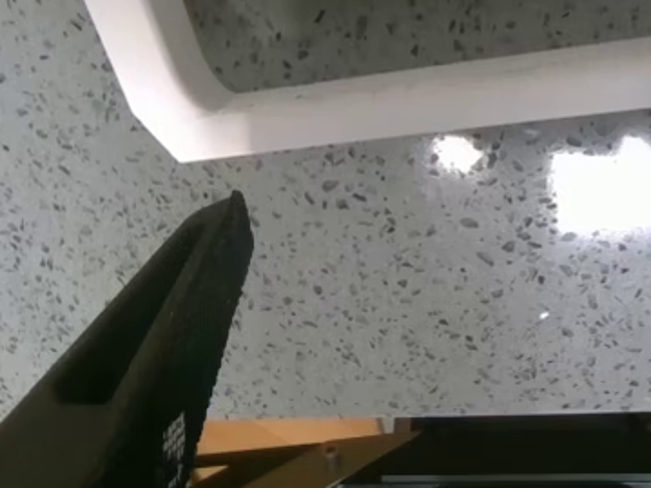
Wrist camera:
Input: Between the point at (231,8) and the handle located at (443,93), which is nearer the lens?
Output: handle located at (443,93)
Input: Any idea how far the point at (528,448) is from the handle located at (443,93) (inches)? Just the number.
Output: 8.9
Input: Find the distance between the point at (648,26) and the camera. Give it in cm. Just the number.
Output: 13.4
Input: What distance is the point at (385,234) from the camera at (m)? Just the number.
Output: 0.183
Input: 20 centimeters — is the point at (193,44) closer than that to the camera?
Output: yes
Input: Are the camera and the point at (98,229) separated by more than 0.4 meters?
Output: no
